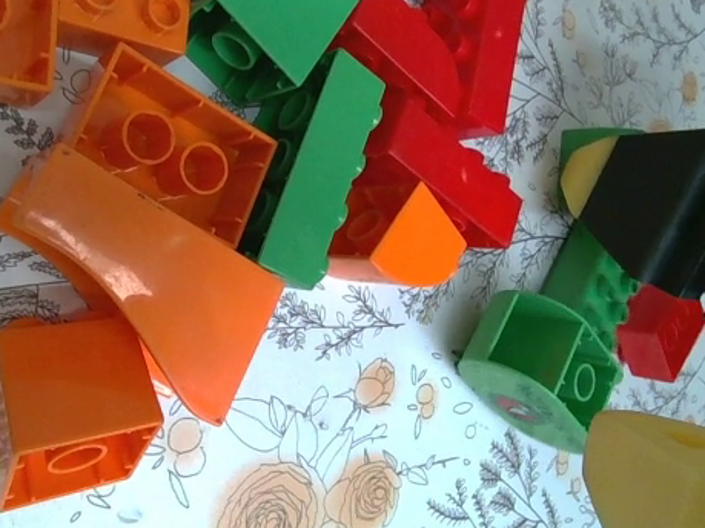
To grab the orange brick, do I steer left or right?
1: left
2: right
1
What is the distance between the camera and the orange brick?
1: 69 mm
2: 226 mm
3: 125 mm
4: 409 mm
3
